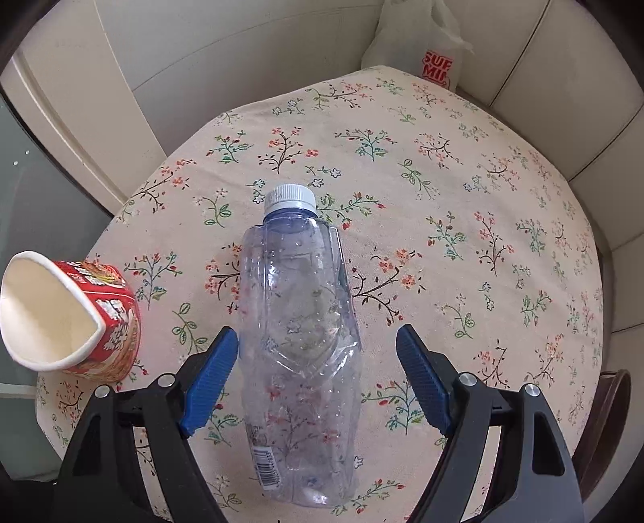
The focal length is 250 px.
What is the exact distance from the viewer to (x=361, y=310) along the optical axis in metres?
0.161

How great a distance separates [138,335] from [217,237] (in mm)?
96

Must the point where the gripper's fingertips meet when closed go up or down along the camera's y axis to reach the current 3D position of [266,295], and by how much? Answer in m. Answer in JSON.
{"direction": "up", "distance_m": 0.021}

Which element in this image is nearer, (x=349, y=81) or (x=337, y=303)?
(x=337, y=303)

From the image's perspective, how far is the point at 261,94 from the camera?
1.277 feet

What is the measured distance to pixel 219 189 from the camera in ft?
0.606

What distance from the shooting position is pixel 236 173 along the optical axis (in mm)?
190

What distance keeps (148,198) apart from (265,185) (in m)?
0.109

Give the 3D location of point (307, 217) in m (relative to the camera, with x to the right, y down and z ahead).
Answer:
(-0.005, -0.027, 0.132)

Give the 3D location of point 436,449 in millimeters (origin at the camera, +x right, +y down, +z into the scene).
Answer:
(88, 136, 130)

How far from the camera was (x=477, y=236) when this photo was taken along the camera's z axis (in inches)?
7.29

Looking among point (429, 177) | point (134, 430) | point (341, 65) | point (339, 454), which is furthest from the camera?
point (341, 65)

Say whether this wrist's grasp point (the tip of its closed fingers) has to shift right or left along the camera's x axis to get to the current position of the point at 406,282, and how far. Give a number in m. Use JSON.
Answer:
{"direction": "right", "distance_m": 0.064}

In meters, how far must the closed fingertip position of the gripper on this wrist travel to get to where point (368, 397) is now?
0.062

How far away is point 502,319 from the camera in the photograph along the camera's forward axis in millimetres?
163

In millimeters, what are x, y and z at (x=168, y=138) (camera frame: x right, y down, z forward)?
(-225, -194, 289)

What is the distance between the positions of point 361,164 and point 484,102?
0.801 m

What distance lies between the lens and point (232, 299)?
15.9cm

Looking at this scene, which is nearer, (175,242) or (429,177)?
(175,242)

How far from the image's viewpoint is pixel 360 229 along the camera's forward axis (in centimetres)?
17.9

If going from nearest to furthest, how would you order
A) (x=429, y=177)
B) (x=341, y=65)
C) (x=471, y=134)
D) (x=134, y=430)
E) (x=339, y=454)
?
(x=339, y=454) < (x=134, y=430) < (x=429, y=177) < (x=471, y=134) < (x=341, y=65)

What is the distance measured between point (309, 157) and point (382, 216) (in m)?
0.081

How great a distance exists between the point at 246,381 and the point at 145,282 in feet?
0.390

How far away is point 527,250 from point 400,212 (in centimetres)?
15.2

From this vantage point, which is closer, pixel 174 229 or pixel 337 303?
pixel 337 303

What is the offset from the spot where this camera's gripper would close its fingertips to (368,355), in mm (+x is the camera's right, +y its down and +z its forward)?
(34, 23, 22)

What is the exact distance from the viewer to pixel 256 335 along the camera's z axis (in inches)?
4.36
